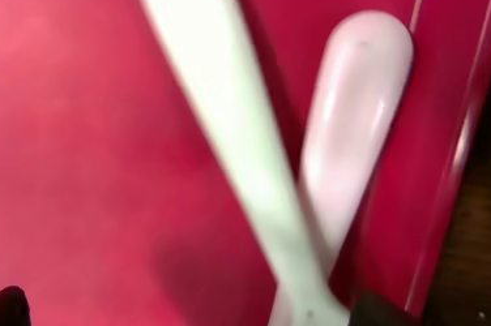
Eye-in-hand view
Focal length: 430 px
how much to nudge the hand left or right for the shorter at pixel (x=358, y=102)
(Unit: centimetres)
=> It comes to 4.5 cm to the right.
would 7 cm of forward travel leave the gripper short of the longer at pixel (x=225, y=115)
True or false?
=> False
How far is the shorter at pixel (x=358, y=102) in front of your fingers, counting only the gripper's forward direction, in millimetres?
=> The shorter at pixel (x=358, y=102) is 36 mm ahead.
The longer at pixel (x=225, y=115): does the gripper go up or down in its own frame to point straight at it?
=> It's up.
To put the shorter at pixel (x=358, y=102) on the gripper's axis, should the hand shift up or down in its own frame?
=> Move up.
